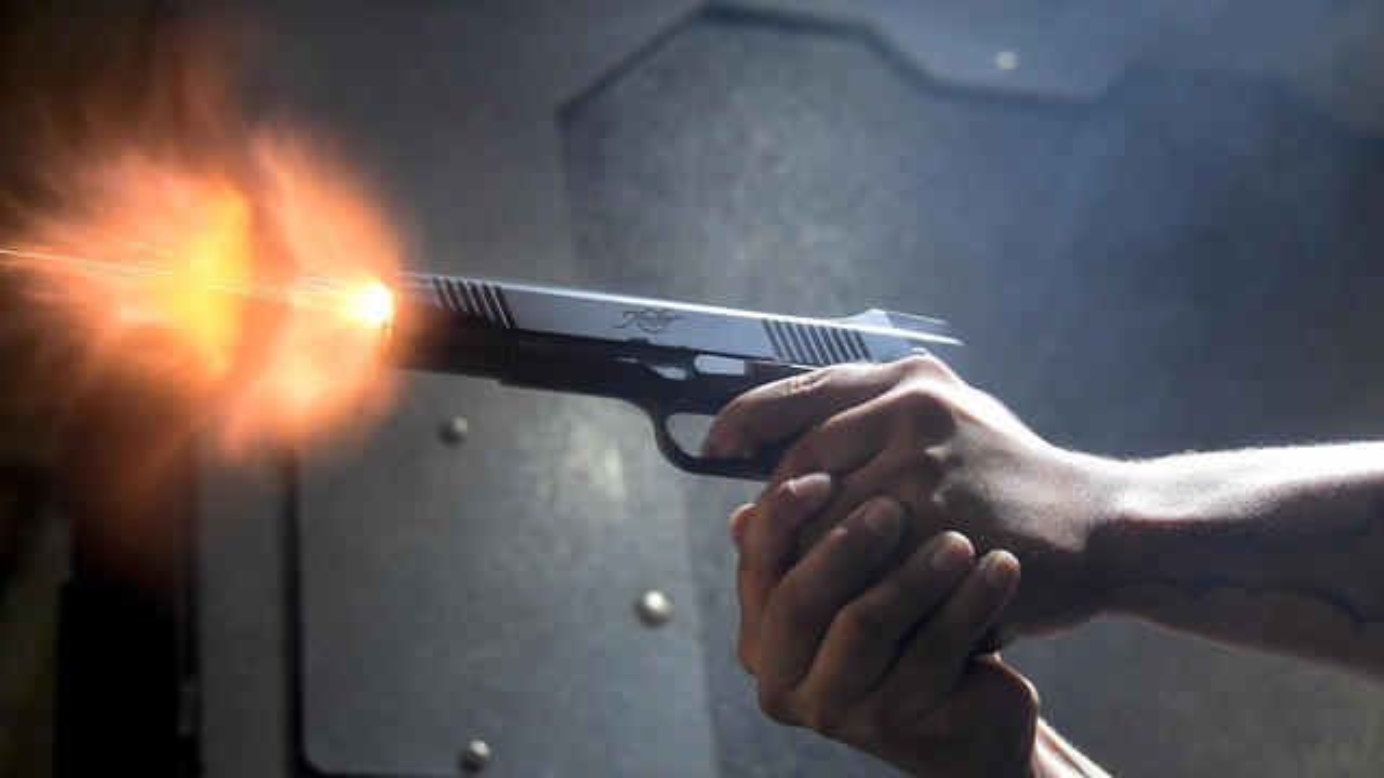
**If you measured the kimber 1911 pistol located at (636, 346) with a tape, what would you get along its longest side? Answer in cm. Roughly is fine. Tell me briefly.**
Estimated 22 cm.

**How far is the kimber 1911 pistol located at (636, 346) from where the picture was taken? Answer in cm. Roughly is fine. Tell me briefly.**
It's about 77 cm away.

